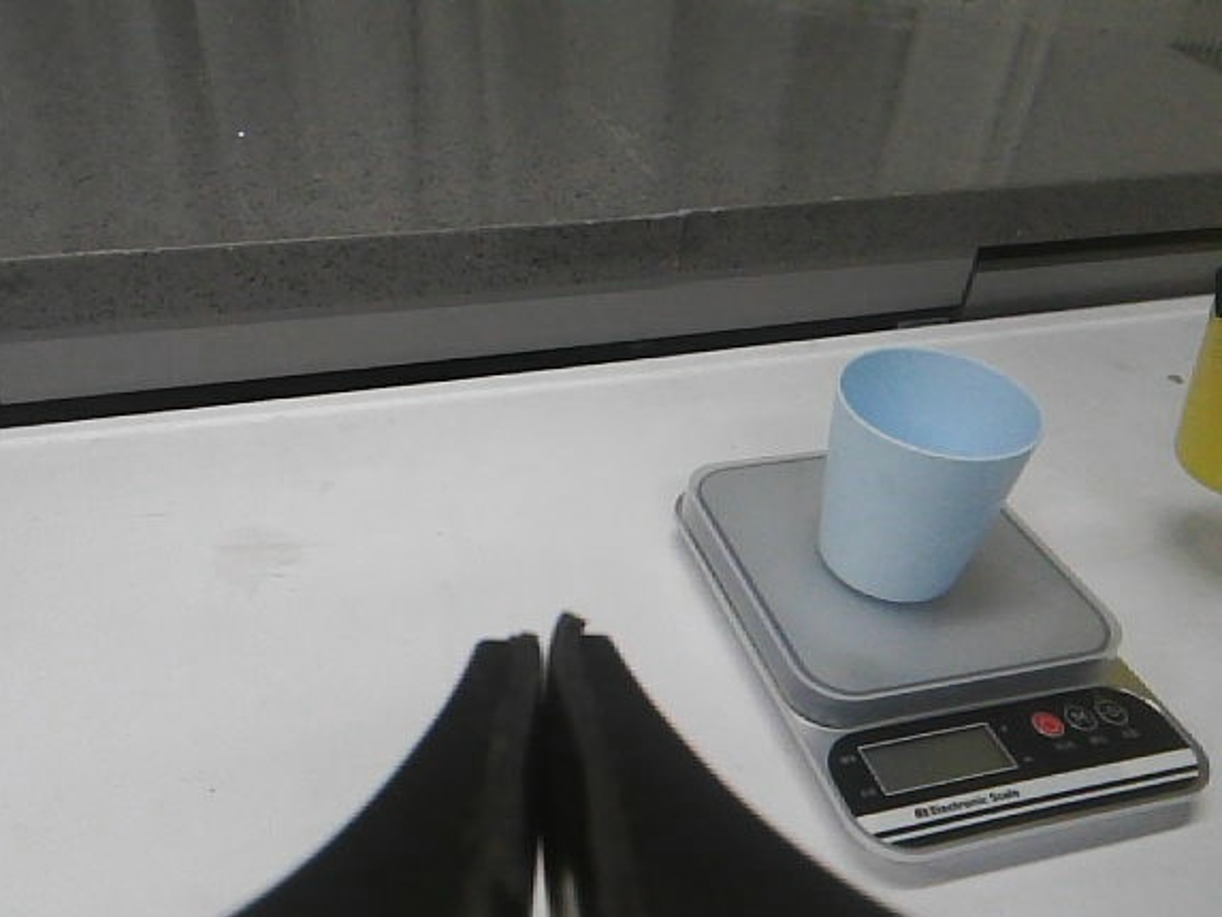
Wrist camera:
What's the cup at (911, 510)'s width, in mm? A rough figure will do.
67 millimetres.
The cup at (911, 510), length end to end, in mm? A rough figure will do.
100 millimetres.
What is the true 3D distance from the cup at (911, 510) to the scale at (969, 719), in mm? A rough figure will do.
84 millimetres.
